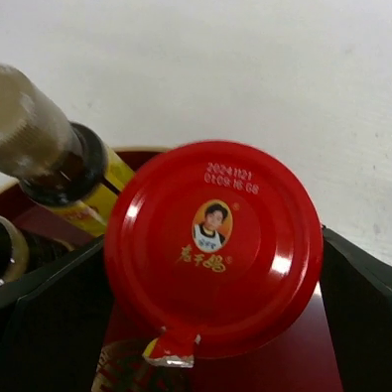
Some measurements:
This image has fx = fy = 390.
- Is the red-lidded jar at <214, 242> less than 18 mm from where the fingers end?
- nope
